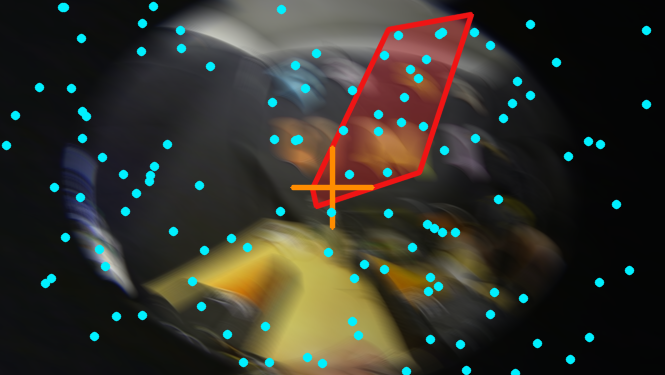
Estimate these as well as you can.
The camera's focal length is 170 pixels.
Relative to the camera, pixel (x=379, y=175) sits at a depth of eighty-seven centimetres.
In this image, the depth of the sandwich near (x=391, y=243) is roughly forty-seven centimetres.
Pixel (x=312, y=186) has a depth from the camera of ninety-one centimetres.
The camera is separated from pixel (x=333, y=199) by ninety centimetres.
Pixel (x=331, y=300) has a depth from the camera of thirty-three centimetres.
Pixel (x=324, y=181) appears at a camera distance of ninety centimetres.
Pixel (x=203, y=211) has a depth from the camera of sixty-four centimetres.
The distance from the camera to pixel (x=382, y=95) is eighty-three centimetres.
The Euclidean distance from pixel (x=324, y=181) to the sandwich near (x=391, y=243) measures fifty-four centimetres.
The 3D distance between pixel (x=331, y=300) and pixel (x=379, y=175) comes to seventy-two centimetres.
